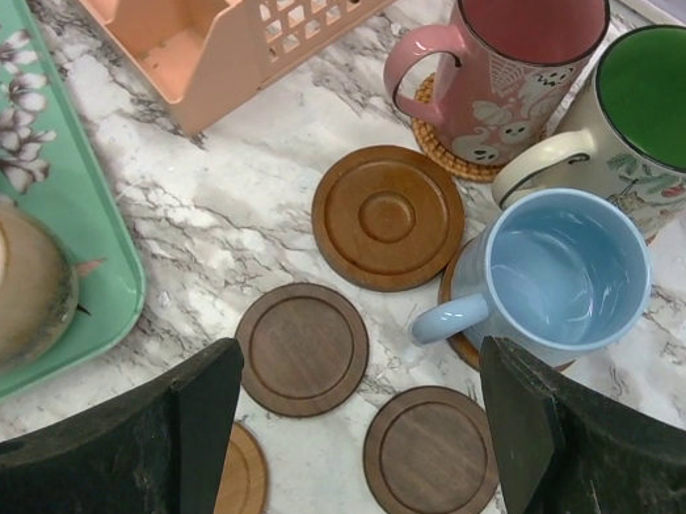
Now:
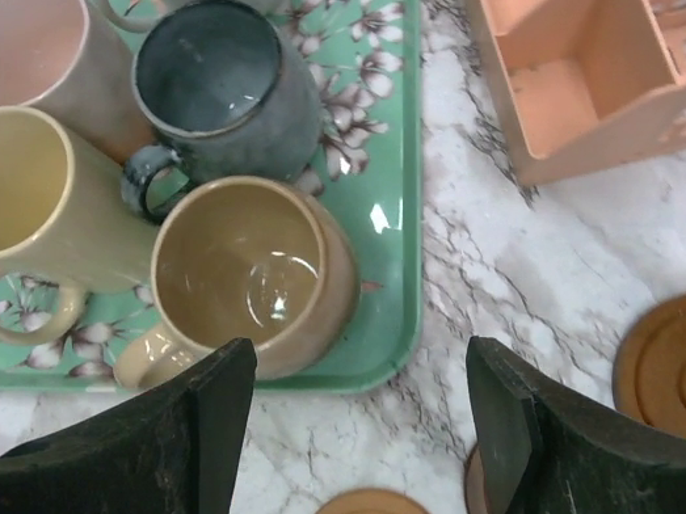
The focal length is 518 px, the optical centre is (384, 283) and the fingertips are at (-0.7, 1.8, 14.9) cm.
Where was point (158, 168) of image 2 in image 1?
out of view
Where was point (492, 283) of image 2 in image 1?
[197, 218]
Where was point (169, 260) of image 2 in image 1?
out of view
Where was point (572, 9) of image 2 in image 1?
out of view
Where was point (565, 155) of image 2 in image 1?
[198, 93]
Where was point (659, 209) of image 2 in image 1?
[300, 112]
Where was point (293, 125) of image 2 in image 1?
out of view
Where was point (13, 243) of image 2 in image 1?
out of view
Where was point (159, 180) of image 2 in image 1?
out of view
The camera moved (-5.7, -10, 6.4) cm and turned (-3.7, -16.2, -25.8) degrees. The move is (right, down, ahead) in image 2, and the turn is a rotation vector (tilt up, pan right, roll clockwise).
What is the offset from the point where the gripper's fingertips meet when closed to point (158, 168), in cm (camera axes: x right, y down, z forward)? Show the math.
Match in image 1: out of view, so can't triangulate
Depth by eye ≈ 26.3 cm
Right of the camera = (x - centre x) × depth / focal length = (158 - 384) × 26.3 / 518 = -11.5 cm
Down from the camera = (y - centre y) × depth / focal length = (168 - 283) × 26.3 / 518 = -5.8 cm
From the fingertips = (right, down, depth) - fingertips = (-11.5, -5.8, 26.3) - (-0.7, 1.8, 14.9) = (-10.8, -7.6, 11.4) cm
Between the fingers? no
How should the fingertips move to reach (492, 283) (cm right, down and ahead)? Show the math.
Match in image 1: (197, 218)
Lens distortion: small
Corrected for the turn = (197, 218) rotated by (3.7, 16.2, 25.8) degrees = (397, 148)
Parallax in y = 148 - 283 = -135 px
Pixels from centre = 148 - 283 = -135 px
Depth = (focal length × move down - pixels from centre × move ahead) / parallax = (518 × (-10) - (-135) × 6.4) / (-135) = (-5180 - (-864)) / (-135) = -4316 / (-135) = 32.0 cm
Right of the camera = (x - centre x) × depth / focal length = (492 - 384) × 32.0 / 518 = 6.7 cm
Down from the camera = (y - centre y) × depth / focal length = (283 - 283) × 32.0 / 518 = 0.0 cm
From the fingertips = (right, down, depth) - fingertips = (6.7, 0.0, 32.0) - (-0.7, 1.8, 14.9) = (7.4, -1.8, 17.1) cm
Between the fingers? no
